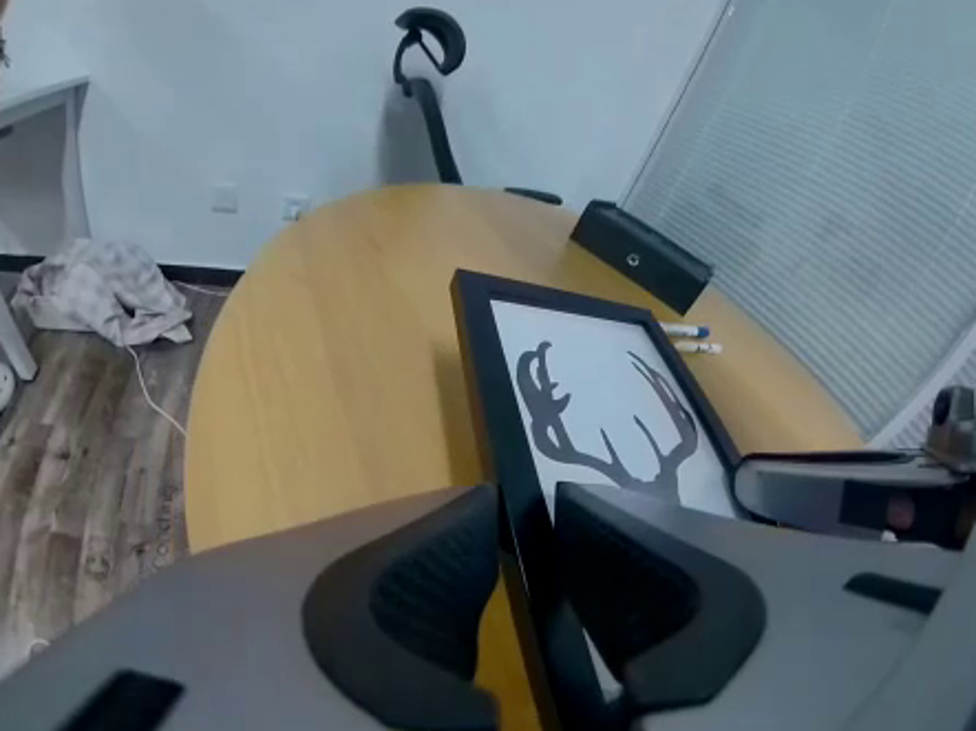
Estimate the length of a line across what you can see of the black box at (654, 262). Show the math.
Actual size: about 25.5 cm
Endpoints: (583, 214), (702, 295)
Size in the image = sqrt((702 - 583)^2 + (295 - 214)^2) = 144 px
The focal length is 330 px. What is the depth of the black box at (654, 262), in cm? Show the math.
Distance = focal length * actual size / size in the image = 330 * 25.5 / 144 = 58.4 cm
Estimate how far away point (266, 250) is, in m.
0.250
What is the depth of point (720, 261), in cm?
99.1
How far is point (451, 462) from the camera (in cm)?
17.6
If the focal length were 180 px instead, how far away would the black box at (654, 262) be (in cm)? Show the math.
Distance = focal length * actual size / size in the image = 180 * 25.5 / 144 = 31.9 cm
